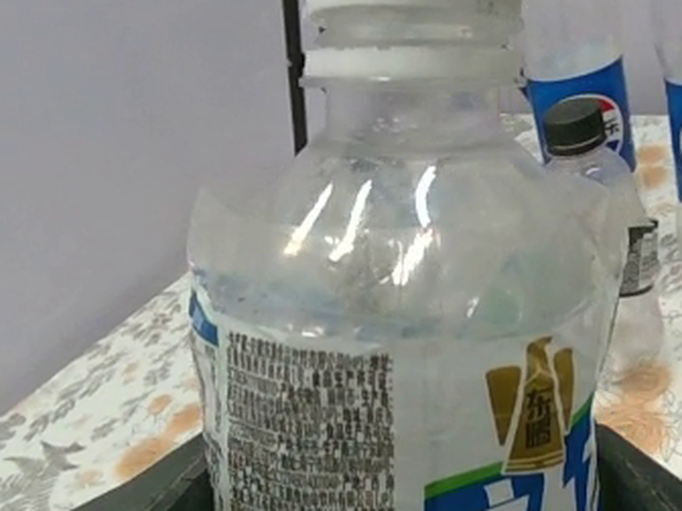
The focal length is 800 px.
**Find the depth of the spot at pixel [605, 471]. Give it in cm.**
11.8

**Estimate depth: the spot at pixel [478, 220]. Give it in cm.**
9.8

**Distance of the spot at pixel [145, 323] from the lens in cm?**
70.6

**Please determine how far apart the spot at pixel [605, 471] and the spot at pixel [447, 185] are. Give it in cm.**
5.3

